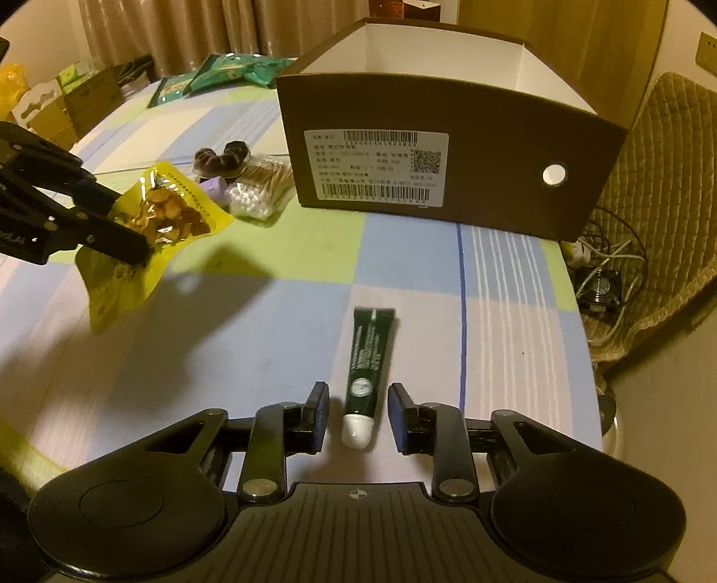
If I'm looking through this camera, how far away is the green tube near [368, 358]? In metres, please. 0.170m
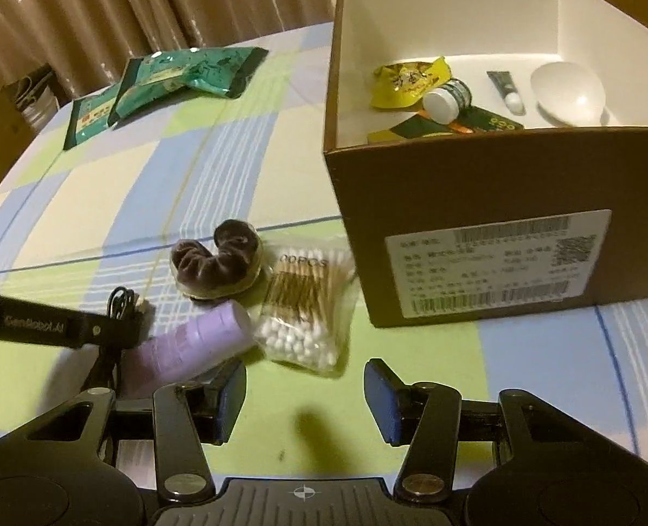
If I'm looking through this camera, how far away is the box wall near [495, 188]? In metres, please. 0.138m
